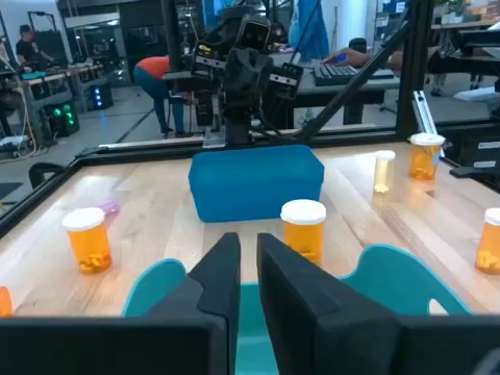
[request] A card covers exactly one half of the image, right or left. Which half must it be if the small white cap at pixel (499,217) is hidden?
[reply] Right.
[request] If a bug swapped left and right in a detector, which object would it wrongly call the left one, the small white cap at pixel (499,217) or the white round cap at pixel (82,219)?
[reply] The small white cap.
